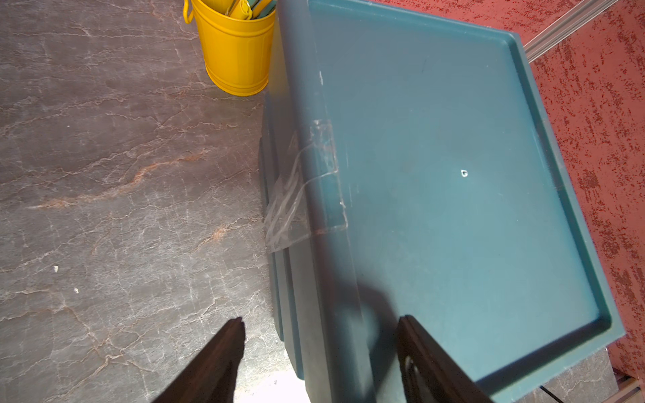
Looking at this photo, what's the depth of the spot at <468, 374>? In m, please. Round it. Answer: In this image, the depth of the spot at <468, 374> is roughly 0.10 metres.
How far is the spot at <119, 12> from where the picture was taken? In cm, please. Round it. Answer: From the lens, the spot at <119, 12> is about 31 centimetres away.
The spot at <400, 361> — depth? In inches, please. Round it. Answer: Relative to the camera, the spot at <400, 361> sits at a depth of 4 inches.
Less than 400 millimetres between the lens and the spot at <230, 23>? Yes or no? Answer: yes
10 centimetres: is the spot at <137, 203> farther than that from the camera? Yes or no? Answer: yes
